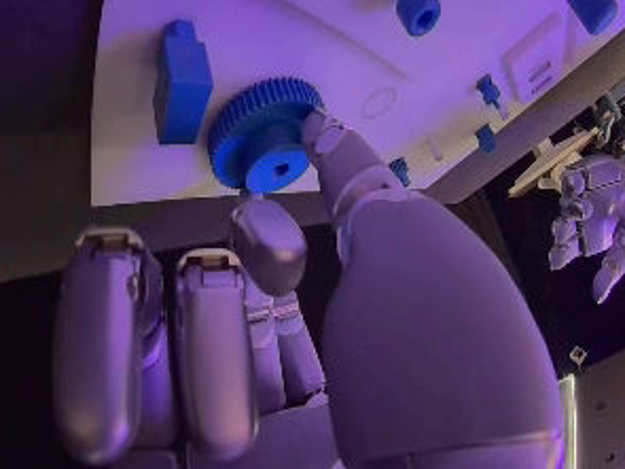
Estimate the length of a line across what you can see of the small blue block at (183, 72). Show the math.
Physical span ~ 3.1 cm
Edge pixels: (183, 20), (183, 143)
Apparent span = 143 - 20 = 123 px
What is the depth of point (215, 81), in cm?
9.7
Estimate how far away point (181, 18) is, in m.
0.07
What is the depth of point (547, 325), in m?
2.18
